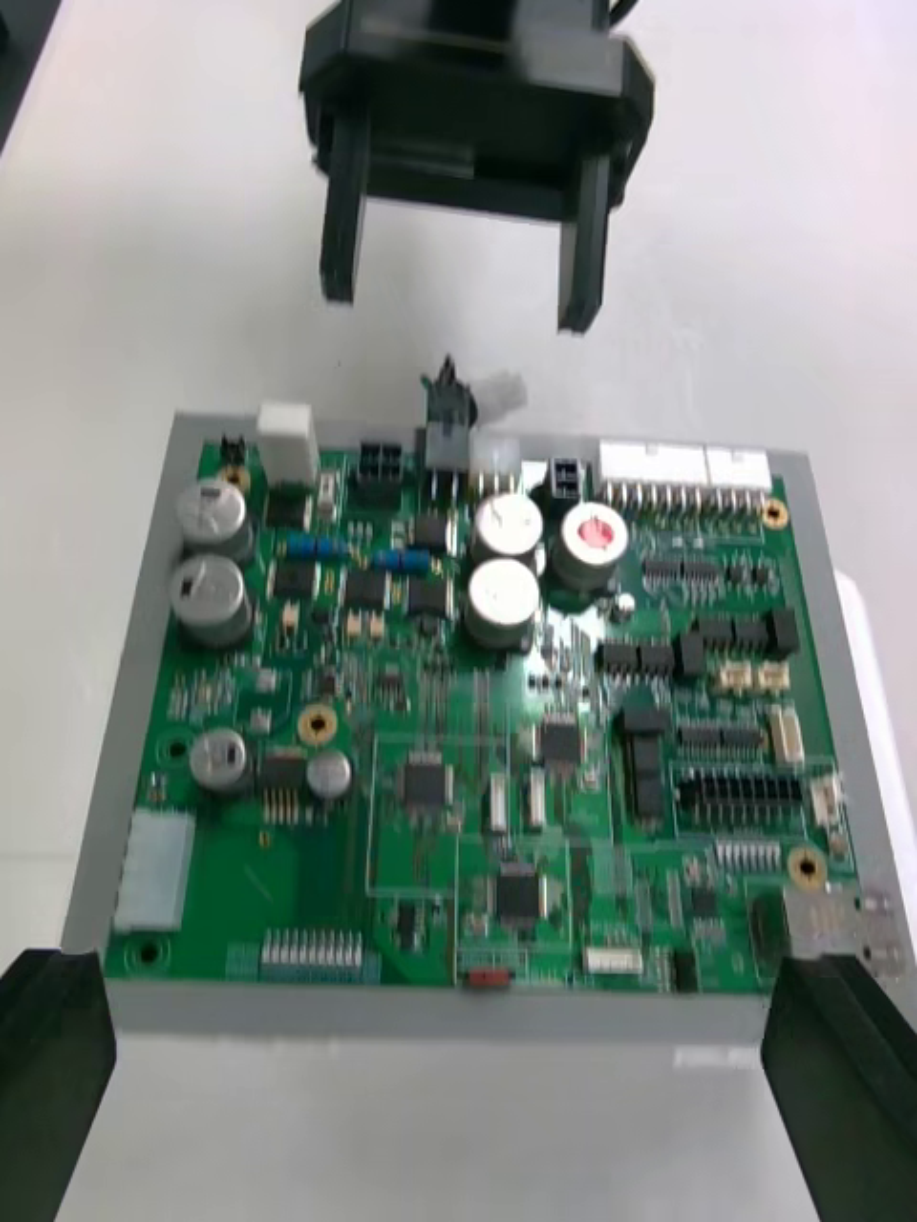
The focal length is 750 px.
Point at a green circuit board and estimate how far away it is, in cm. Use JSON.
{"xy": [568, 804], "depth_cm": 18.0}
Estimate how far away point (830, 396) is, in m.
0.449
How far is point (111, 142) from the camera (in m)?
0.494
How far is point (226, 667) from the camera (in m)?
0.188
